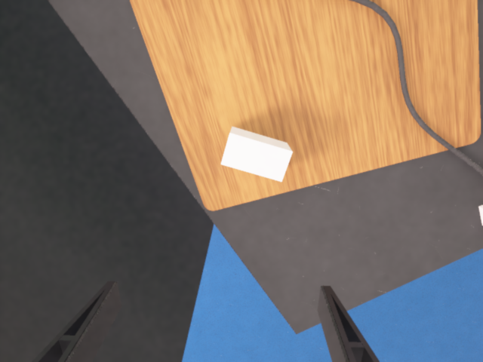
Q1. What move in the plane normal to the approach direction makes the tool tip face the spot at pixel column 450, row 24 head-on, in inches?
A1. right: 9.4 inches; up: 5.1 inches

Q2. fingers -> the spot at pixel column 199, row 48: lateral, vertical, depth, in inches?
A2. left: 1.8 inches; up: 4.1 inches; forward: 11.2 inches

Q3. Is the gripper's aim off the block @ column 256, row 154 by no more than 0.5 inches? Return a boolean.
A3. false

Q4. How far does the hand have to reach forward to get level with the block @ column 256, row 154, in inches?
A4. 9.0 inches

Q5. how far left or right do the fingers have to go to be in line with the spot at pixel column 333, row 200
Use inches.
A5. right: 5.2 inches

